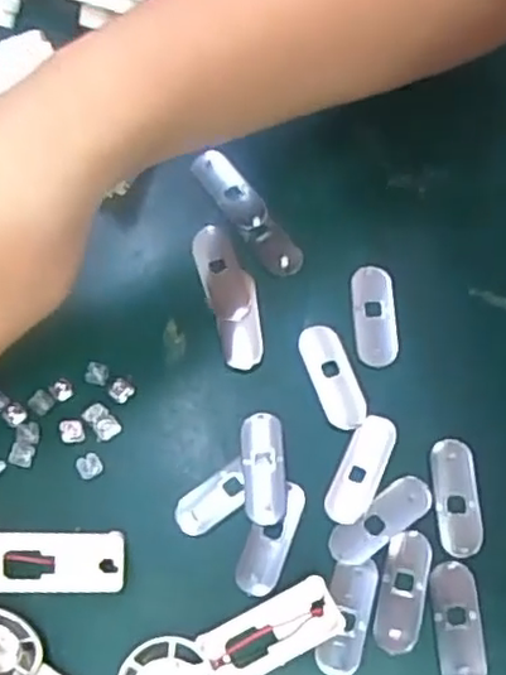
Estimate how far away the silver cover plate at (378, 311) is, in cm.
35.8
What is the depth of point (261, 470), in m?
0.34
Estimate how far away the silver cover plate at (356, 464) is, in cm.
33.7
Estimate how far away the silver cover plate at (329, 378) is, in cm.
35.0
